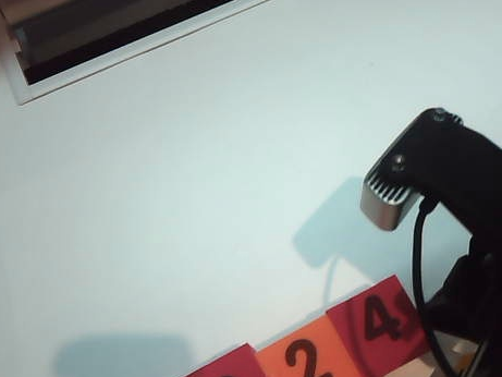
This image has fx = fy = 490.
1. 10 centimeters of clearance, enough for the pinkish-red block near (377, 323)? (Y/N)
Y
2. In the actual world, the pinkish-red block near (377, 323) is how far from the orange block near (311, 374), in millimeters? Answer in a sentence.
The pinkish-red block near (377, 323) and the orange block near (311, 374) are 51 millimeters apart.
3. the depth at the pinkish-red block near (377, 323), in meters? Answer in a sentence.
Looking through the camera, the pinkish-red block near (377, 323) is about 0.304 meters away.
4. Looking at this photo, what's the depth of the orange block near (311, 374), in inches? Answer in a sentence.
In camera coordinates, the orange block near (311, 374) has a depth of 11.7 inches.
